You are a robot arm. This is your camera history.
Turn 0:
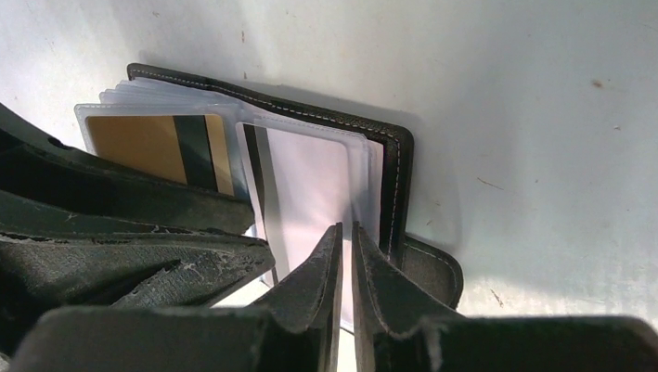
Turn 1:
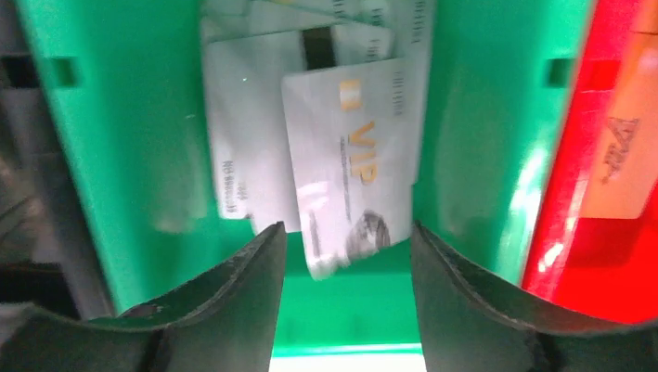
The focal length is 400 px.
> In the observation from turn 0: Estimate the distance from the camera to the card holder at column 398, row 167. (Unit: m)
0.128 m
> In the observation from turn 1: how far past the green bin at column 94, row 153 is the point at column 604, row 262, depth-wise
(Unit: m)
0.095 m
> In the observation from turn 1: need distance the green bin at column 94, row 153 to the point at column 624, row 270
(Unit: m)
0.249 m
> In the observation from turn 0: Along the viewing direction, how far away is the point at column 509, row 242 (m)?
0.119 m
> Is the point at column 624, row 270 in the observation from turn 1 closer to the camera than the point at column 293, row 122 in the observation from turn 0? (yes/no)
no
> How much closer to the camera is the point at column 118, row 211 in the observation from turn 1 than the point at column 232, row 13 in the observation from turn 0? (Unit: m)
0.030 m
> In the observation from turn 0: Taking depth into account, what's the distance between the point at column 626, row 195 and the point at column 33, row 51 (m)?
0.354 m
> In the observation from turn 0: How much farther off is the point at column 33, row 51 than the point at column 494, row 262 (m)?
0.165 m
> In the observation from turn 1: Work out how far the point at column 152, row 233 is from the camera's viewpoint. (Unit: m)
0.143 m
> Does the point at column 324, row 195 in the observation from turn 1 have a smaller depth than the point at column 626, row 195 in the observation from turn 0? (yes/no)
no
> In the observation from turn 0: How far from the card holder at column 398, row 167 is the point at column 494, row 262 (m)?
0.043 m
